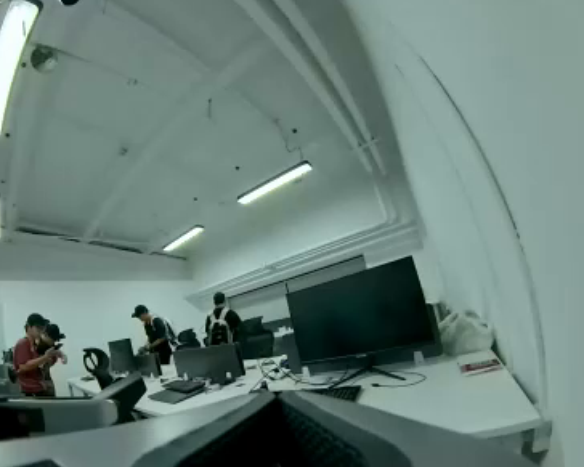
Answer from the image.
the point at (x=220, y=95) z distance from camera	2.35 m
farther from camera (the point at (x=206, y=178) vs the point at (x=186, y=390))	the point at (x=206, y=178)
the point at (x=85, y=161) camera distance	2.43 m
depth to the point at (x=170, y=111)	2.34 m
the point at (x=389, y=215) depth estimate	3.38 m
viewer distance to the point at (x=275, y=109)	2.73 m
